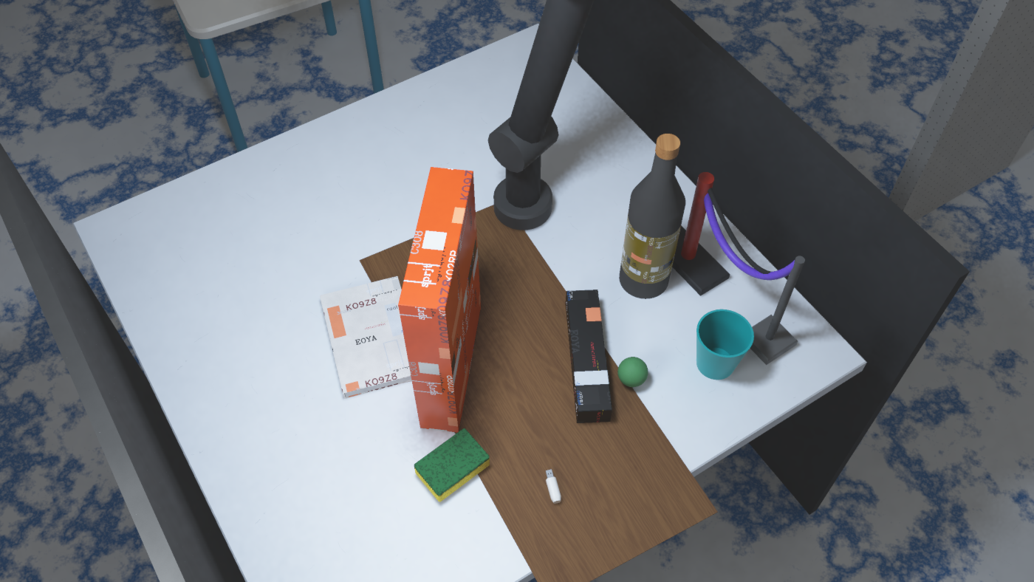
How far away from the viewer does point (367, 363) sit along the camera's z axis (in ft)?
4.621

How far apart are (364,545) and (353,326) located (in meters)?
0.326

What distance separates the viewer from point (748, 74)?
1563 millimetres

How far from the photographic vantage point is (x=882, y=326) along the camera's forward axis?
1.533 metres

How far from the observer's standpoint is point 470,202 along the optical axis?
123.0 cm

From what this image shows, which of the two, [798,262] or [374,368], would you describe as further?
[374,368]

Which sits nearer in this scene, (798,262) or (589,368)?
(798,262)

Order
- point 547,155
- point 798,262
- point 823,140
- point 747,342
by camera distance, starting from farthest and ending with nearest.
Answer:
point 547,155, point 823,140, point 747,342, point 798,262

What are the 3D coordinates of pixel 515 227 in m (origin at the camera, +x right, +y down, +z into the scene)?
(-0.003, -0.100, 1.556)

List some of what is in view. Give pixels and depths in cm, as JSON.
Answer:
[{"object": "plug", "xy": [552, 487], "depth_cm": 130.5}]

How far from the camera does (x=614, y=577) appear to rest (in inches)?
77.00

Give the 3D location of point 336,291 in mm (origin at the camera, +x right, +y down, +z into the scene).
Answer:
(-270, 1, 1479)

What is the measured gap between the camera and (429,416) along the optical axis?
4.373 ft

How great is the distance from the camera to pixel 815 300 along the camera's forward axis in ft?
5.447

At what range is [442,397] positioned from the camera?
1285 mm

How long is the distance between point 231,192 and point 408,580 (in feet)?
2.356

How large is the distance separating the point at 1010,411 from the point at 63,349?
1924mm

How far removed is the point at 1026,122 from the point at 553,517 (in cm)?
176.0
